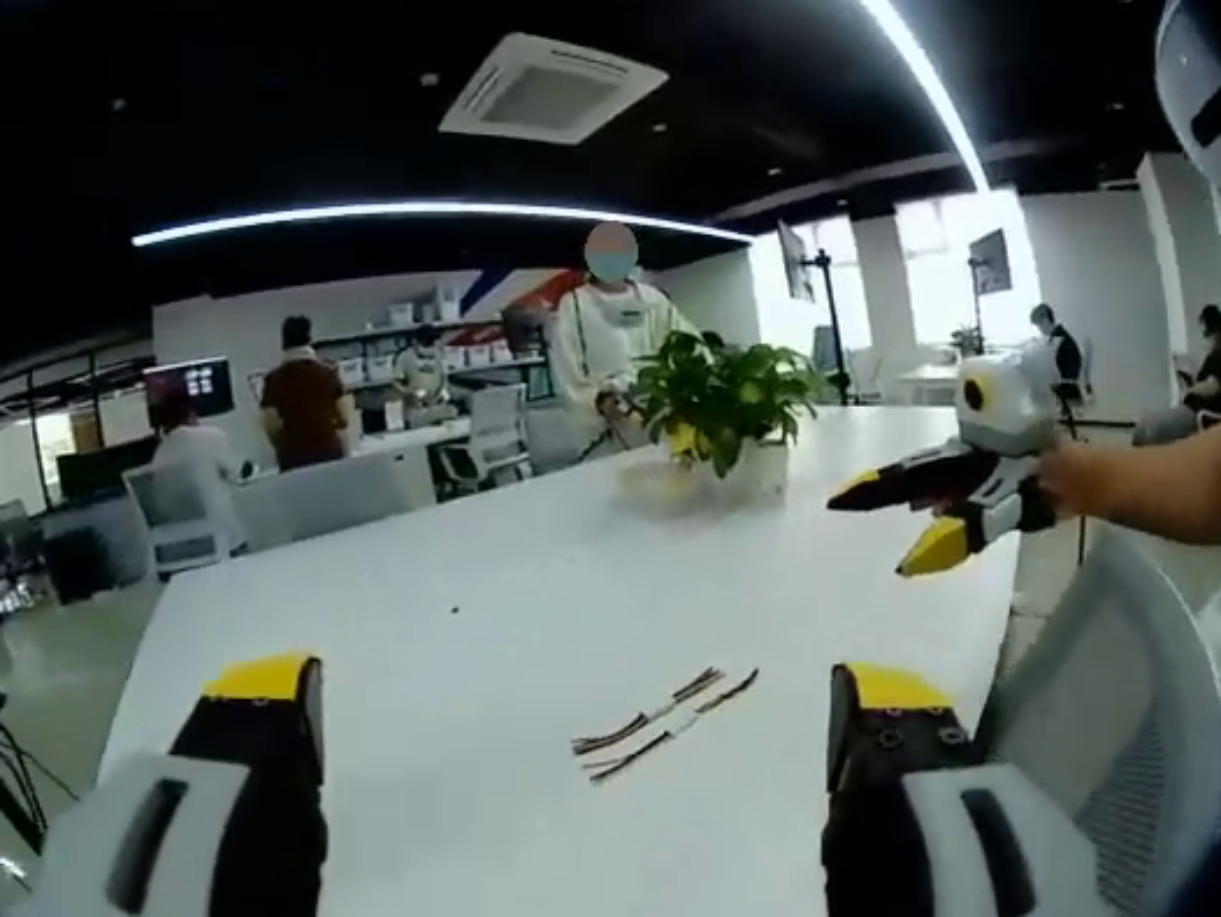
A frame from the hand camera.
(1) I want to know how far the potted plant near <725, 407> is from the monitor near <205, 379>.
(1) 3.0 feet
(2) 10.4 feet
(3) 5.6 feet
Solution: (2) 10.4 feet
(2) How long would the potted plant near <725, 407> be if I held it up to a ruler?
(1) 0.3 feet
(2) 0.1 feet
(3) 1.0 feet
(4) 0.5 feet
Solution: (3) 1.0 feet
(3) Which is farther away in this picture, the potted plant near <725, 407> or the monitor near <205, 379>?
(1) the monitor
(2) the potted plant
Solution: (1) the monitor
